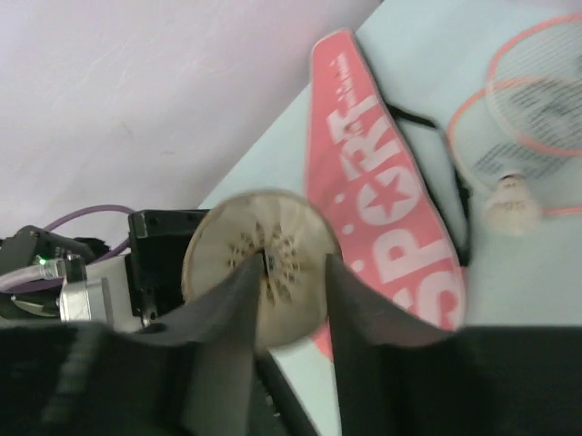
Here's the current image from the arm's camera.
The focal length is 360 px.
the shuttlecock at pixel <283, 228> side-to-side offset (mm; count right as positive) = -4
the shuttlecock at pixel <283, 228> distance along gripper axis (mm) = 16
